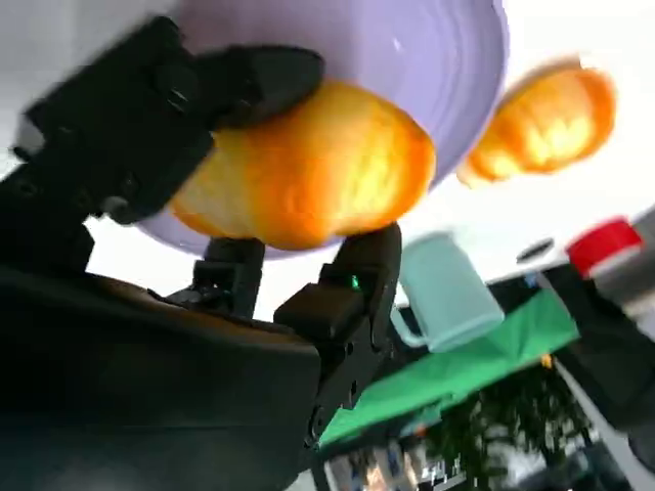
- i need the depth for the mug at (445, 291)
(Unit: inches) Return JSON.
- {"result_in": 14.8}
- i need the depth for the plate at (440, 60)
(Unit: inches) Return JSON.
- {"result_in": 8.0}
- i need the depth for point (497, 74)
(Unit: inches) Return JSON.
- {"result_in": 8.0}
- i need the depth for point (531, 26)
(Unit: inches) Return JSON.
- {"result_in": 8.3}
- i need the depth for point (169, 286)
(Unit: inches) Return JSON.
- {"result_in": 12.0}
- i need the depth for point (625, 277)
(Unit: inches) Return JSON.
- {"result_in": 75.9}
